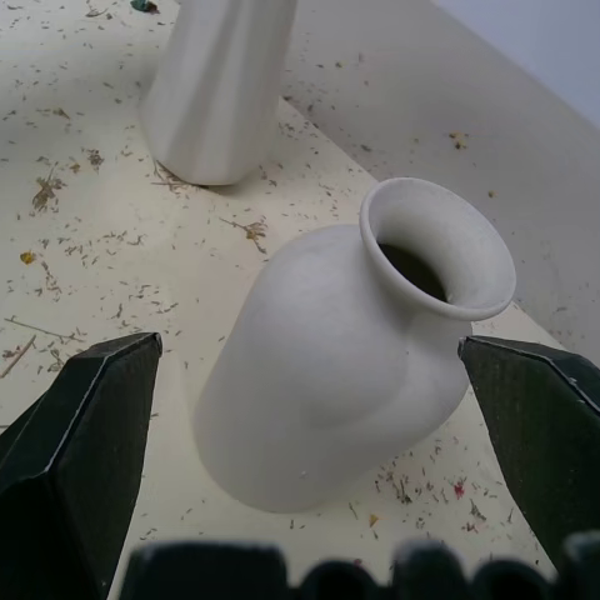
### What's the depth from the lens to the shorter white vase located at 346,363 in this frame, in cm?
12.7 cm

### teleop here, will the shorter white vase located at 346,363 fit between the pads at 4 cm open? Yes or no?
no

